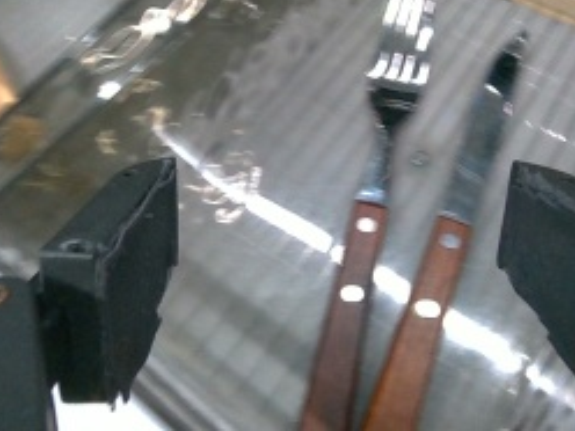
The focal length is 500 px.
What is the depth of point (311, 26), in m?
0.24
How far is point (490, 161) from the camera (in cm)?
21.3
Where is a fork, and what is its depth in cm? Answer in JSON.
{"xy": [397, 77], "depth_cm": 23.8}
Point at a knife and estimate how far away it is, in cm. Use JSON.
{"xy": [404, 378], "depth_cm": 17.0}
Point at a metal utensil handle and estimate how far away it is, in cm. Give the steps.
Location: (328, 402)
Opposite edges: (327, 314), (365, 322)
Size in the image = √((365 − 327)² + (322 − 314)²) = 39 px
True size ≈ 1.4 cm
Depth = focal length × true size ÷ size in the image = 500 × 1.4 ÷ 39 = 17.9 cm
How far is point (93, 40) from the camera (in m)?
0.16
